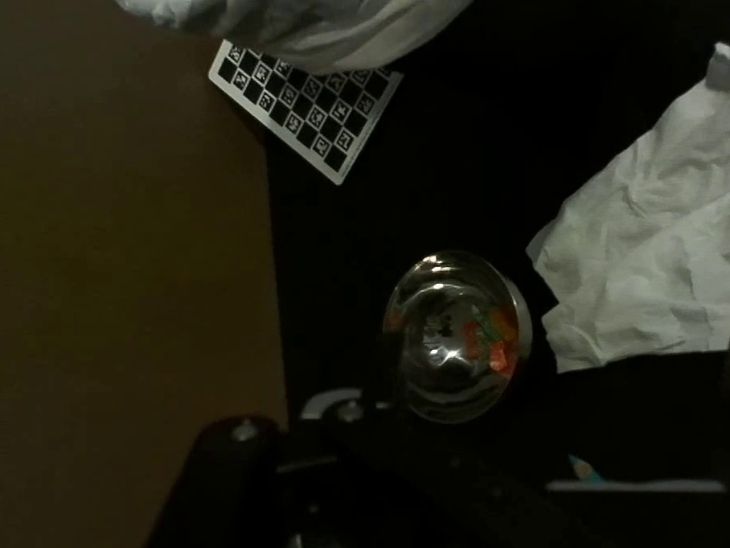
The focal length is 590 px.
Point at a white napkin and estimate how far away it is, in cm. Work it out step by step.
Pixel: (699, 250)
Edge pixels: (667, 110), (722, 348)
Size in pixels = √((722 − 667)² + (348 − 110)²) = 244 px
Physical size ≈ 15.8 cm
Depth = focal length × physical size ÷ size in pixels = 590 × 15.8 ÷ 244 = 38.2 cm
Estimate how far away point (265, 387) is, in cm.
58.7
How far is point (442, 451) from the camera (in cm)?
9.5
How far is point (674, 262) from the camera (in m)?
0.369
